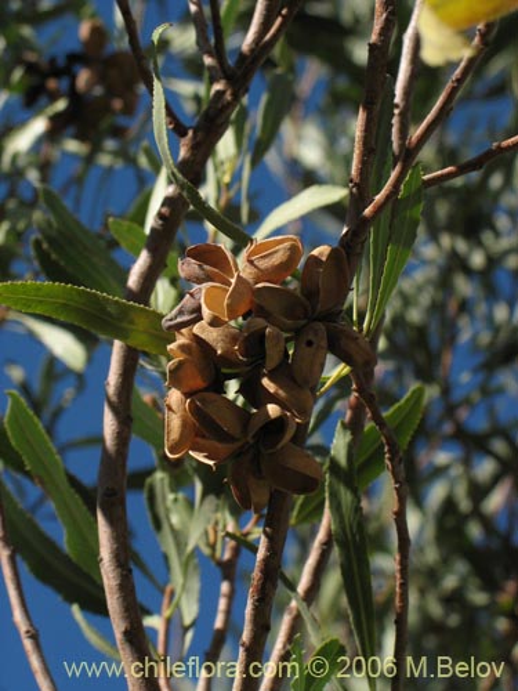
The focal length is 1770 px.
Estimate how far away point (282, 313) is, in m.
0.37
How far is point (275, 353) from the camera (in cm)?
36.7
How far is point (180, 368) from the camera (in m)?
0.37
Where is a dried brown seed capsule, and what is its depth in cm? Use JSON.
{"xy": [310, 354], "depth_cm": 36.7}
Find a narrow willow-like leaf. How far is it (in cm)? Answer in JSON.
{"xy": [386, 214], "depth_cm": 41.1}
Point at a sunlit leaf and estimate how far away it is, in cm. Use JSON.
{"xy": [174, 170], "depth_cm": 38.9}
